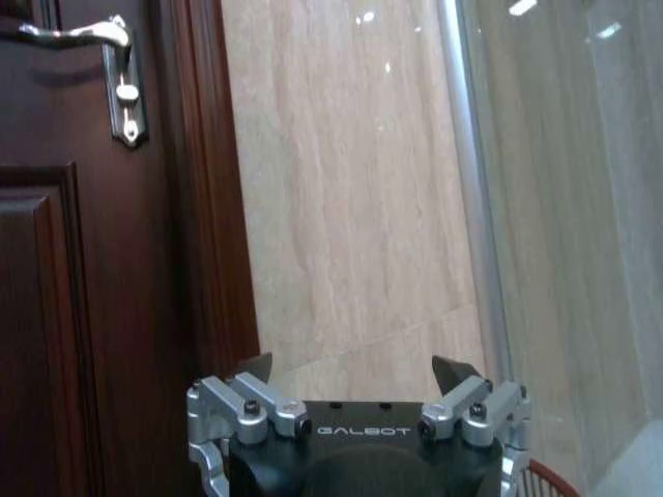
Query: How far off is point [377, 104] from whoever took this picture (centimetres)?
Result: 62.5
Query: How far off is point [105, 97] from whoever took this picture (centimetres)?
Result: 47.3
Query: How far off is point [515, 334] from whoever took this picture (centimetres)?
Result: 68.2
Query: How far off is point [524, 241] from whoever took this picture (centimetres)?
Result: 66.8
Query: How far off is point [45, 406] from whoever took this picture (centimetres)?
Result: 41.3
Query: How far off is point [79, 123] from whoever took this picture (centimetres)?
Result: 45.4
